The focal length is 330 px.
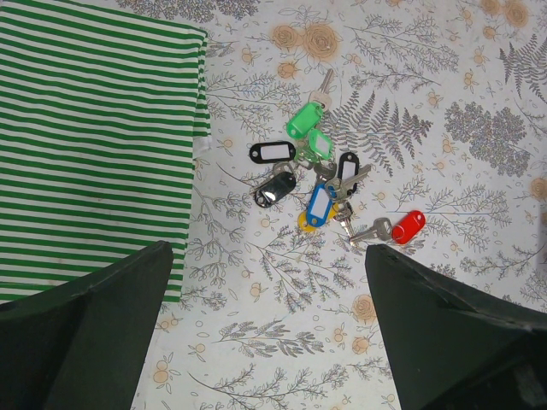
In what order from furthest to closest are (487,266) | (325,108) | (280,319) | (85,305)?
(487,266), (325,108), (280,319), (85,305)

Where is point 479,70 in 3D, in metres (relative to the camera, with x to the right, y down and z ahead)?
(0.260, -0.177, 0.417)

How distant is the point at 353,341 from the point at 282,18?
0.36 metres

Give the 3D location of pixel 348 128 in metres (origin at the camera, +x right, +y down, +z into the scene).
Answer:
(0.081, -0.090, 0.369)

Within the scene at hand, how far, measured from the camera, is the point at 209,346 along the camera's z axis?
0.31 m

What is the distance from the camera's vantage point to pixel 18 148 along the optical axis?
0.29 metres

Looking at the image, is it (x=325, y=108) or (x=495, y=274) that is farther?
(x=495, y=274)

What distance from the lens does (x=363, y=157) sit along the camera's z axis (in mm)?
370

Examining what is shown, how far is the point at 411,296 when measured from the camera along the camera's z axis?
0.10 m

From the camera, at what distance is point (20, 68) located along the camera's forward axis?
0.972 feet

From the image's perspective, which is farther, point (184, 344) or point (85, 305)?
point (184, 344)

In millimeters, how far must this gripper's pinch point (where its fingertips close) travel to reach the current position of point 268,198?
189

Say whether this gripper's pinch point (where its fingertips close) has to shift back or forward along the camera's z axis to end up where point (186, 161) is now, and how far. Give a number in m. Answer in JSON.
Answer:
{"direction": "forward", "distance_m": 0.158}

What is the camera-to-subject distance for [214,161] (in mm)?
334

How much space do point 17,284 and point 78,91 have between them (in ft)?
0.58

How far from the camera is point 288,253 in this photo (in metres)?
0.34

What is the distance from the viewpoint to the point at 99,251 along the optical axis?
0.960 feet

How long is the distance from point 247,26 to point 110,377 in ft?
1.18

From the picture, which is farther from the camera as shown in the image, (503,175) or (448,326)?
(503,175)

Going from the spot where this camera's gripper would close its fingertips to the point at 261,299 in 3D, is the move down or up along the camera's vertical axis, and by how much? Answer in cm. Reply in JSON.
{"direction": "down", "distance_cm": 7.0}

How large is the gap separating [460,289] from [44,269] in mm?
316

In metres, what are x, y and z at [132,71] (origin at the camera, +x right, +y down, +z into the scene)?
(-0.136, -0.132, 0.313)

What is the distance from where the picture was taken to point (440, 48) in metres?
0.41

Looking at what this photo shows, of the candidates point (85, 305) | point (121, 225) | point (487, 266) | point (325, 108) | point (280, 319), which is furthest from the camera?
point (487, 266)

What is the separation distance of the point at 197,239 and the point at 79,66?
19.5 cm

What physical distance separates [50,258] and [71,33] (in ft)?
0.68

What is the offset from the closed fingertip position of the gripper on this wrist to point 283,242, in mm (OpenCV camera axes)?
(12, 14, 191)
